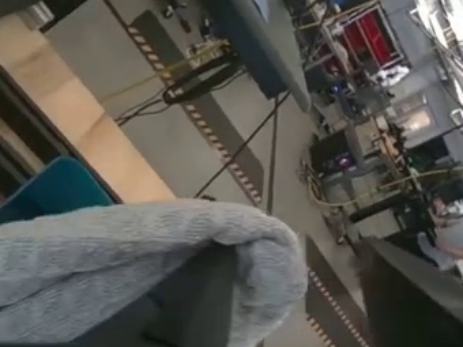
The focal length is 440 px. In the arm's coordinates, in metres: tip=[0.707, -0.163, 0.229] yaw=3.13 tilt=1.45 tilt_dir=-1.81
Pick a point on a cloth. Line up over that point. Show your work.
Cloth: pixel (260, 263)
Where the gripper would land: (297, 251)
Error right in the image ≈ -0.007 m
Error up in the image ≈ -0.006 m
Image right, in the arm's axes = (cos(yaw), sin(yaw)) = (cos(3.13), sin(3.13)) = (-1.000, 0.012)
Image up, in the arm's axes = (-sin(yaw), cos(yaw)) = (-0.012, -1.000)
Move = error right · image right + error up · image up = -0.007 · (-1.000, 0.012) + (-0.006) · (-0.012, -1.000) = (0.007, 0.006) m
Target = tip + move = (0.707, -0.163) + (0.007, 0.006) = (0.714, -0.157) m
Length of the move = √(0.007² + 0.006²) = 0.009 m
Lined up already (within 0.02 m)? 0.009 < 0.02, so yes
